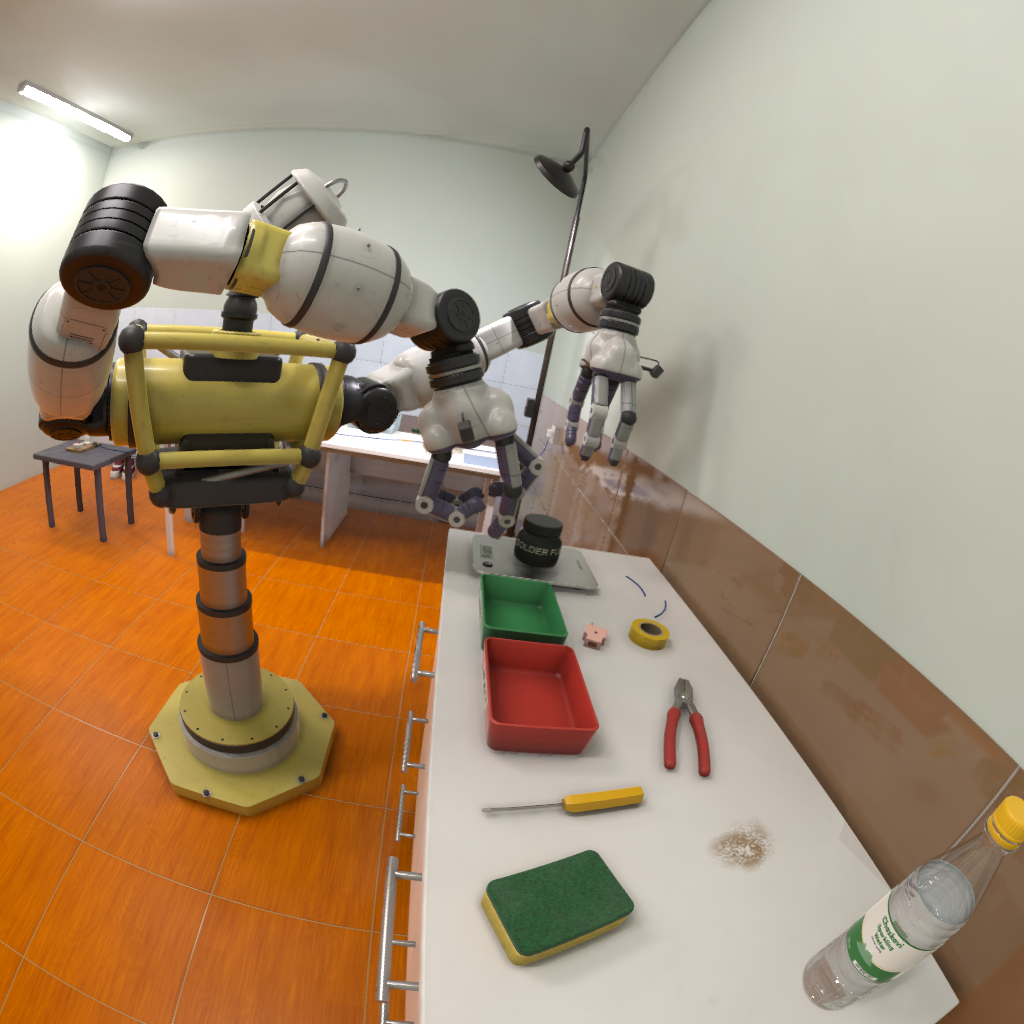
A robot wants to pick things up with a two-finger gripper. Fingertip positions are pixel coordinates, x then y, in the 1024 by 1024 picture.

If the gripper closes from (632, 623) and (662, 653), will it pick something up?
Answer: Yes

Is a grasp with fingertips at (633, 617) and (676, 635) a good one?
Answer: No

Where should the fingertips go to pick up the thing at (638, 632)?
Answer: [[623, 629], [672, 646]]

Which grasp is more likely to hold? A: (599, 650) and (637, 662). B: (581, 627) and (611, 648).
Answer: B

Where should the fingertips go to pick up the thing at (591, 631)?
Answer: [[575, 634], [611, 645]]

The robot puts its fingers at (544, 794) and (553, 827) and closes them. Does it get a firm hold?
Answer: No

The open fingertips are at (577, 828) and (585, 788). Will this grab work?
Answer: Yes

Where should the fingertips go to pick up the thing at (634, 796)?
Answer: [[588, 787], [609, 825]]

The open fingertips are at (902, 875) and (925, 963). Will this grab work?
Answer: Yes

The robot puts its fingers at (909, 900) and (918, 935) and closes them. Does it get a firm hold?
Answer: No

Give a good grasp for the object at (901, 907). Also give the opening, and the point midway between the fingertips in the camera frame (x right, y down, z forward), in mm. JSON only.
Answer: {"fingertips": [[887, 878], [946, 955]], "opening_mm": 84, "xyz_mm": [273, 273, 158]}

